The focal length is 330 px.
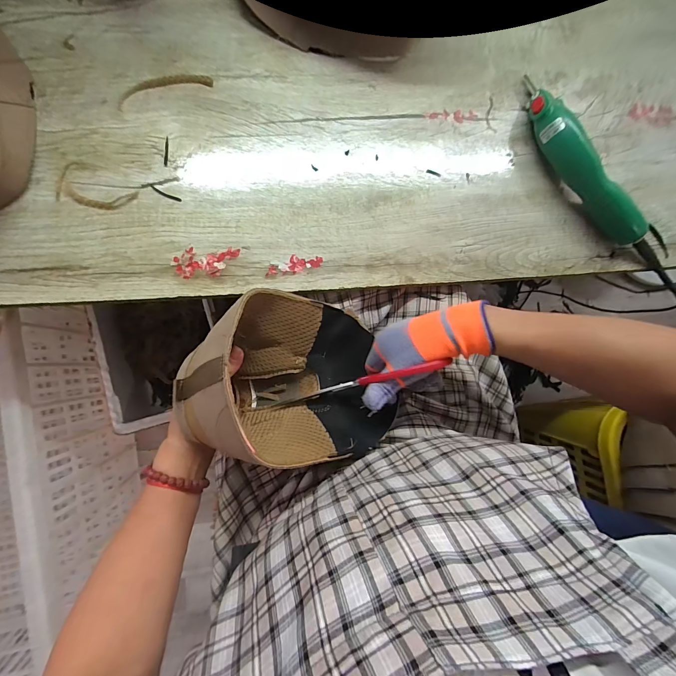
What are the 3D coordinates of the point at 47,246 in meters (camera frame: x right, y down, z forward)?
(-0.316, -0.099, 0.360)

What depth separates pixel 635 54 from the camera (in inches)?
18.74

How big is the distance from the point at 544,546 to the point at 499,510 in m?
0.03

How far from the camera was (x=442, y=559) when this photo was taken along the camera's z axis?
17.7 centimetres

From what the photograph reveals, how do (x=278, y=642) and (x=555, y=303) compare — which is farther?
(x=555, y=303)

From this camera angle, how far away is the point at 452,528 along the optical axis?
196mm

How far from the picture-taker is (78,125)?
14.81 inches

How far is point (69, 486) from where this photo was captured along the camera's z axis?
0.55 metres

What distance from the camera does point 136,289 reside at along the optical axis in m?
0.36

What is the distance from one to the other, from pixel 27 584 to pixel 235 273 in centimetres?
50.8

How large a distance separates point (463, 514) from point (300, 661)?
0.385 feet

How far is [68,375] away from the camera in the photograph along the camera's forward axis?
656mm

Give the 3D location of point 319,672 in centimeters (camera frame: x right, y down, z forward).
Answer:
(-0.8, 14.5, 14.4)

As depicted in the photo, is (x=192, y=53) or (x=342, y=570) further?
(x=192, y=53)

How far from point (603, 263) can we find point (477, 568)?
446 millimetres

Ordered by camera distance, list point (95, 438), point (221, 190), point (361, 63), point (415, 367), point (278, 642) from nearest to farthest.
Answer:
point (278, 642)
point (415, 367)
point (221, 190)
point (361, 63)
point (95, 438)

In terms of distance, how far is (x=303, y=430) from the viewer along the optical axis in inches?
12.92

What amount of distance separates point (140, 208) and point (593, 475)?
0.85 meters

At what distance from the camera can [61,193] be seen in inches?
14.48

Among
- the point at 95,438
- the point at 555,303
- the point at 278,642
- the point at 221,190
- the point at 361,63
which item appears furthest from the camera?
the point at 555,303

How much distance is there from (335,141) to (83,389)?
2.145 ft

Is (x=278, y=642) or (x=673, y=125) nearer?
(x=278, y=642)

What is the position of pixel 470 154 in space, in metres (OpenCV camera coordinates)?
(0.172, -0.238, 0.430)
